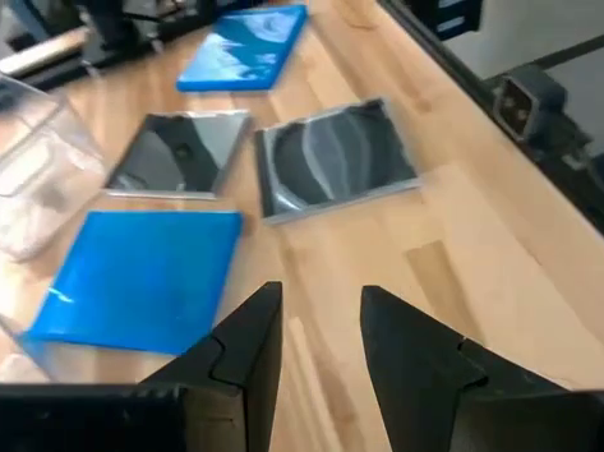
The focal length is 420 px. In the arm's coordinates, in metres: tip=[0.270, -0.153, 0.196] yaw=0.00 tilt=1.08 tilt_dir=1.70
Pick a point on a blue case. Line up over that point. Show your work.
Blue case: pixel (137, 291)
Where the gripper would land: below the image
Error right in the image ≈ -0.194 m
Error up in the image ≈ 0.143 m
Image right, in the arm's axes = (cos(yaw), sin(yaw)) = (cos(0.00), sin(0.00)) = (1.000, 0.000)
Image up, in the arm's axes = (-sin(yaw), cos(yaw)) = (0.000, 1.000)
Move = error right * image right + error up * image up = -0.194 * (1.000, 0.000) + 0.143 * (0.000, 1.000) = (-0.194, 0.143) m
New position = tip + move = (0.270, -0.153) + (-0.194, 0.143) = (0.076, -0.010) m
Length of the move = sqrt((-0.194)^2 + 0.143^2) = 0.241 m
Lined up already (within 0.02 m)? 0.241 >= 0.02, so no
